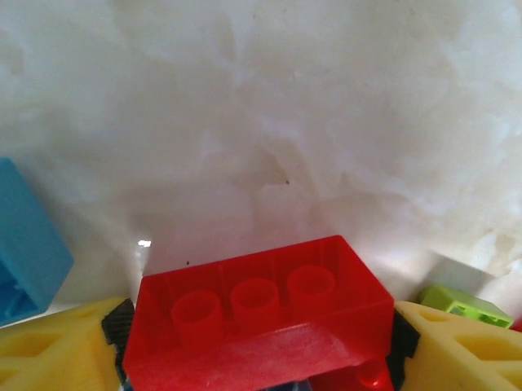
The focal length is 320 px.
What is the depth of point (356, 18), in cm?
7.9
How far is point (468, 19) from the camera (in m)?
0.08
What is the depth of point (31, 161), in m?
0.08
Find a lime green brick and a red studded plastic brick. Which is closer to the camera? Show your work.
Lime green brick: pixel (450, 300), depth ≈ 10.7 cm
Red studded plastic brick: pixel (258, 321), depth ≈ 7.7 cm
Comparison: 7.7 < 10.7
Answer: red studded plastic brick
